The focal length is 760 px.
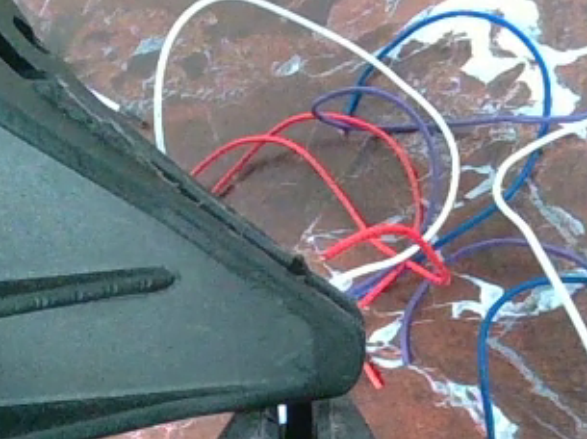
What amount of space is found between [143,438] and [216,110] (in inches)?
4.71

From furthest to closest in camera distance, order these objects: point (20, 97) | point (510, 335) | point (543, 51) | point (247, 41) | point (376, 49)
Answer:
point (247, 41), point (376, 49), point (543, 51), point (510, 335), point (20, 97)

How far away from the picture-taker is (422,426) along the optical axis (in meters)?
0.198

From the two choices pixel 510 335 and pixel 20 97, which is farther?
pixel 510 335

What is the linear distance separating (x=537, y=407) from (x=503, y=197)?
6.1 centimetres

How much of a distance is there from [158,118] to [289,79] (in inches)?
2.20

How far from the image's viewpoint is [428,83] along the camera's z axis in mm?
244

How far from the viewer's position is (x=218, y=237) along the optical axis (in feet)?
0.385

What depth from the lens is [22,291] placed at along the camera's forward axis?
0.373ft

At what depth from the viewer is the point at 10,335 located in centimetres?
11.9

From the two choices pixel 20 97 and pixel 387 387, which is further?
pixel 387 387

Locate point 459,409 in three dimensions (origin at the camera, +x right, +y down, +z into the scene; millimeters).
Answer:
(44, 50, 195)

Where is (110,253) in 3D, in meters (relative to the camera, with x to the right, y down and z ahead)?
(-0.028, 0.005, 0.117)

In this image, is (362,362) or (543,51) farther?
(543,51)

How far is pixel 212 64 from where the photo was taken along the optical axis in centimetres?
29.4

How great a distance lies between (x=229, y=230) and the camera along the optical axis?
121 millimetres

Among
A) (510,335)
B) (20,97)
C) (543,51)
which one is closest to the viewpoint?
(20,97)

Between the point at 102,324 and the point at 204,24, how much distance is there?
207 mm

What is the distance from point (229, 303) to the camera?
0.391 ft

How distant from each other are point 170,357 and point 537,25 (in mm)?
167

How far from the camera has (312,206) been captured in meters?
0.245

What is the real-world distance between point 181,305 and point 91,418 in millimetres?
23

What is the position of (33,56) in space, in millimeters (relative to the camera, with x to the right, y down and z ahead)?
(-42, -26, 127)
